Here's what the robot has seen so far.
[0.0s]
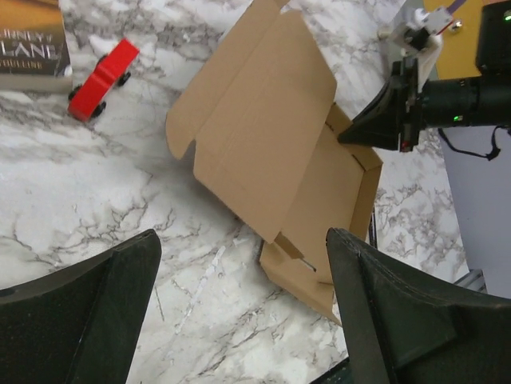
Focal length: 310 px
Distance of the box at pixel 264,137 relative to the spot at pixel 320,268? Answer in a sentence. Between the spot at pixel 320,268 and the box at pixel 264,137, the distance is 187 mm.
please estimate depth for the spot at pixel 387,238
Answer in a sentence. The estimated depth of the spot at pixel 387,238 from the camera is 515 mm.
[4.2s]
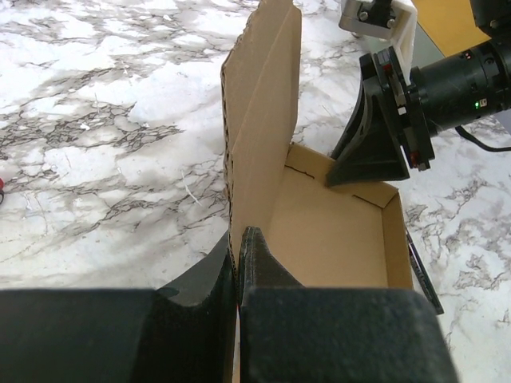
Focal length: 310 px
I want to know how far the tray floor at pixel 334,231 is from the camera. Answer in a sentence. The range from the camera to the tray floor at pixel 334,231 is 303 mm.
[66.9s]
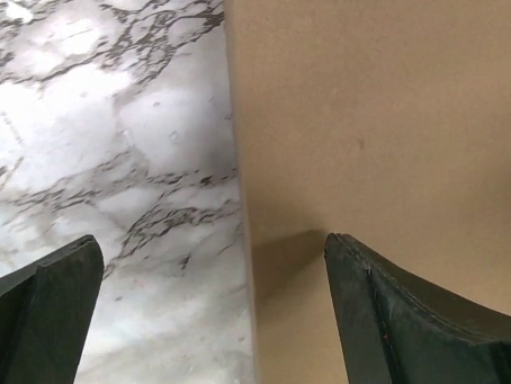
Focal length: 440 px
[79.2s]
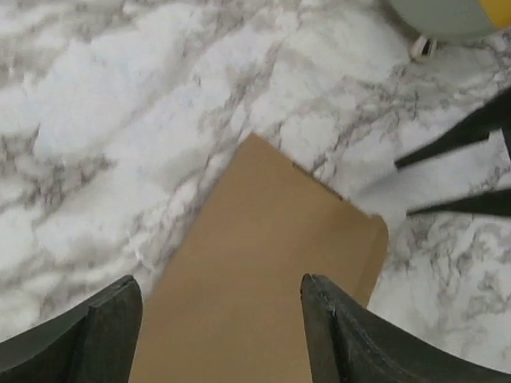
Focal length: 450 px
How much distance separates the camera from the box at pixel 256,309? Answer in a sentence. The box at pixel 256,309 lies at roughly 305 mm from the camera.
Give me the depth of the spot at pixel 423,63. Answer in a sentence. The distance between the lens and the spot at pixel 423,63 is 509 mm.
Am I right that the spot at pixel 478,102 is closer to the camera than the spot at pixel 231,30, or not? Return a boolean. false
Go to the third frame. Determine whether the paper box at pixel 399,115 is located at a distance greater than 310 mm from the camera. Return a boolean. false
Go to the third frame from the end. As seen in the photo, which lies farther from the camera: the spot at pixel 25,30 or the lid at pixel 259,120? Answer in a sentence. Comparing the spot at pixel 25,30 with the lid at pixel 259,120, the object at greater depth is the spot at pixel 25,30.
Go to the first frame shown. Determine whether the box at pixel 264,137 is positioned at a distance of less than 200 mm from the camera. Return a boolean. false
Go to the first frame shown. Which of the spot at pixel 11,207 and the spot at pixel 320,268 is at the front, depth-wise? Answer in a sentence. In the comparison between the spot at pixel 11,207 and the spot at pixel 320,268, the closer to the camera is the spot at pixel 11,207.
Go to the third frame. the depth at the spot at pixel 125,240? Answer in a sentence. The spot at pixel 125,240 is at a depth of 178 mm.
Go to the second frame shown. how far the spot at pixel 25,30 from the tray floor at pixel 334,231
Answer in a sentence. The estimated distance from the tray floor at pixel 334,231 to the spot at pixel 25,30 is 382 mm.
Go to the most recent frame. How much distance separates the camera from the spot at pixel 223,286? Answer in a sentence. The distance between the lens and the spot at pixel 223,286 is 300 mm.
